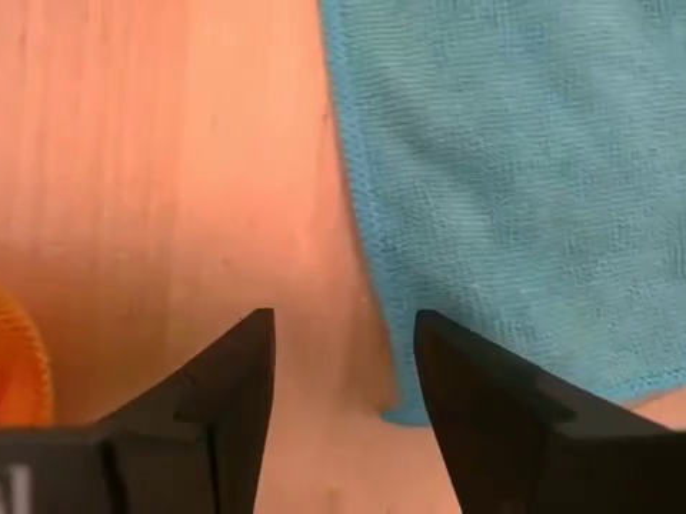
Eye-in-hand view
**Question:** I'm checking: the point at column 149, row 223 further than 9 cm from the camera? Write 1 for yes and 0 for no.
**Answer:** 1

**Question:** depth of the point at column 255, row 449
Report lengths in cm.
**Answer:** 8.9 cm

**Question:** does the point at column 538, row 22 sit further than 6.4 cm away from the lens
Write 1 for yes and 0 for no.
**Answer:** 1

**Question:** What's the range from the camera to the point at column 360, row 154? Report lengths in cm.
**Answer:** 12.0 cm

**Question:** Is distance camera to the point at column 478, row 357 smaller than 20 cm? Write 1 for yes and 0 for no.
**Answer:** 1

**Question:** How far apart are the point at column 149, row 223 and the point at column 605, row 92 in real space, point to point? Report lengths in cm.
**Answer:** 12.5 cm

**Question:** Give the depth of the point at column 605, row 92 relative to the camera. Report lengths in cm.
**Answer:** 12.9 cm

